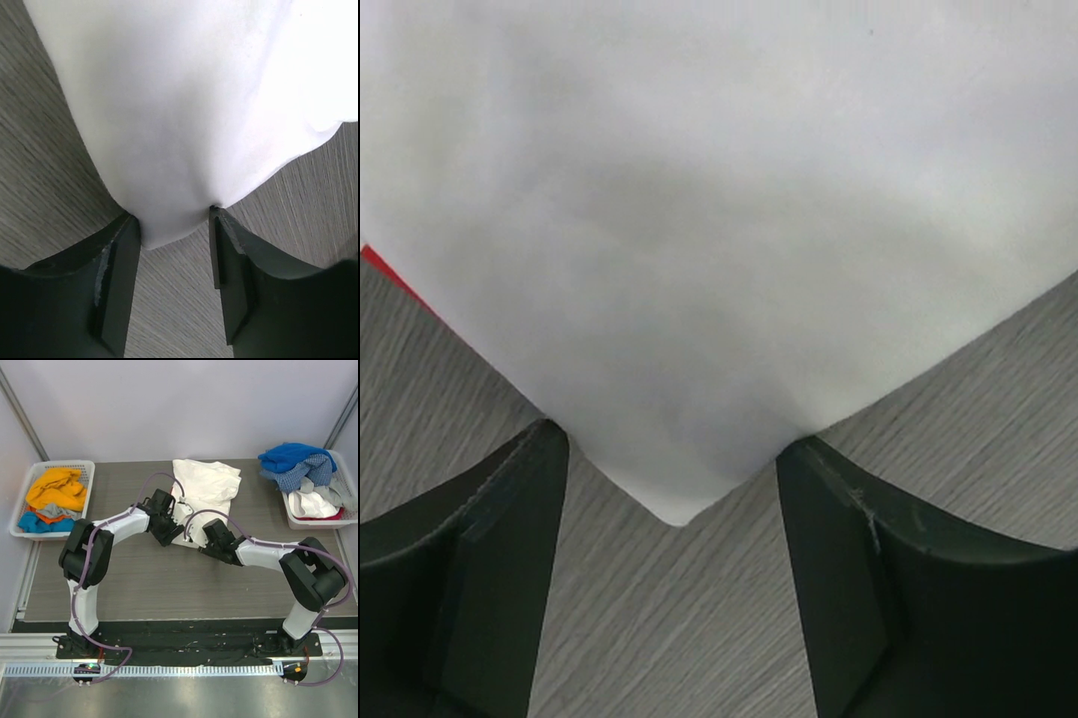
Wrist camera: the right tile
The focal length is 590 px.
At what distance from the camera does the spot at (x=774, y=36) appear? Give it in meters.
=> 0.116
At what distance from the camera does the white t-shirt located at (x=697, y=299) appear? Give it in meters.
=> 0.135
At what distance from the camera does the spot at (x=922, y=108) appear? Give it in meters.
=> 0.120
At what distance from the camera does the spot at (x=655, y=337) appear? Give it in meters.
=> 0.139
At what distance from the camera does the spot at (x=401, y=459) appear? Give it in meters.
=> 0.164
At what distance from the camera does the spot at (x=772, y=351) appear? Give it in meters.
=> 0.139
